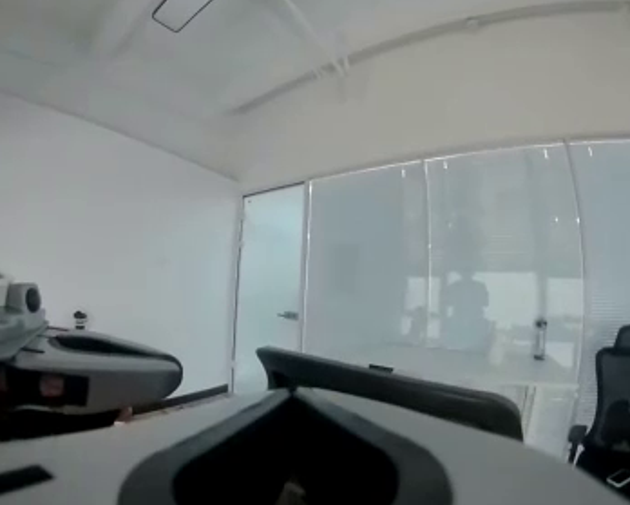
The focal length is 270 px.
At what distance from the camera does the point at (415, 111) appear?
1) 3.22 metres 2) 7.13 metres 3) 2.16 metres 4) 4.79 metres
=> 3
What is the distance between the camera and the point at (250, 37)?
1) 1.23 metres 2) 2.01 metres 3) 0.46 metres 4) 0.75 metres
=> 2
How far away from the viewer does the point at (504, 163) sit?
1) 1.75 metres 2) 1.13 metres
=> 1
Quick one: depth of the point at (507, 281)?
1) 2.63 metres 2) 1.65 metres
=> 2
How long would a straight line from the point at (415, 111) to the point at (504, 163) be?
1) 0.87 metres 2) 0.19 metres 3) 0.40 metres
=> 1
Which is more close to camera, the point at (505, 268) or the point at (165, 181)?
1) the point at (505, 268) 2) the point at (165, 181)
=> 1
